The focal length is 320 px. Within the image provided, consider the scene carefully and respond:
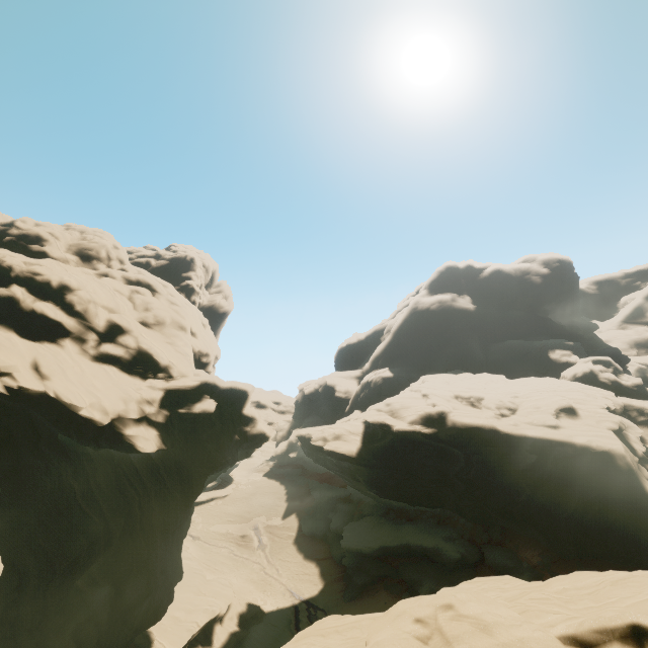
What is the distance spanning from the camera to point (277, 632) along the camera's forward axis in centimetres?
3069

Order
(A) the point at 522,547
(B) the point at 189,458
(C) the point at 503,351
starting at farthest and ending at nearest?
(C) the point at 503,351 → (A) the point at 522,547 → (B) the point at 189,458

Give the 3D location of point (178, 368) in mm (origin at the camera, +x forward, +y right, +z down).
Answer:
(28594, -12823, 3887)

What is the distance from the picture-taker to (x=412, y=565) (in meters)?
33.6

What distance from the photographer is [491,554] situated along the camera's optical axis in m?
29.7

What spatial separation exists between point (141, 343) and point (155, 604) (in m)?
19.8

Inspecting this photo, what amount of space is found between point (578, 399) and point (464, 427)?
13.4m

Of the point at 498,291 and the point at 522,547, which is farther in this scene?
the point at 498,291

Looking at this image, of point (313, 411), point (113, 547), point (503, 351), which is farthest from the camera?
point (313, 411)

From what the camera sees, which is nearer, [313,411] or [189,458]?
[189,458]

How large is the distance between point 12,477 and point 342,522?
37946 mm

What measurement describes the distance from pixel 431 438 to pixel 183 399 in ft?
78.1

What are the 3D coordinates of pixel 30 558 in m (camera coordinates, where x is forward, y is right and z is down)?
(17.05, -15.42, 12.33)

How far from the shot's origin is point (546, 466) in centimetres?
2805

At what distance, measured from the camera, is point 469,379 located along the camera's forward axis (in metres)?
49.4

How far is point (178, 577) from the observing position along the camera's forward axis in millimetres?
24328

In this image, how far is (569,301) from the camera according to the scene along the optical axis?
232 feet

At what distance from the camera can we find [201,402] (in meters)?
26.7

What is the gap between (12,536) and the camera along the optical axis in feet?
57.1

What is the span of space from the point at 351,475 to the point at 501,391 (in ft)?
68.6

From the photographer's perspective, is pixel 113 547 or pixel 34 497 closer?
pixel 34 497

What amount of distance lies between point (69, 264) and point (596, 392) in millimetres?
62872

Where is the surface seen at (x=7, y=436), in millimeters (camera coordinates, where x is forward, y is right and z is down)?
(19406, -18951, 6762)
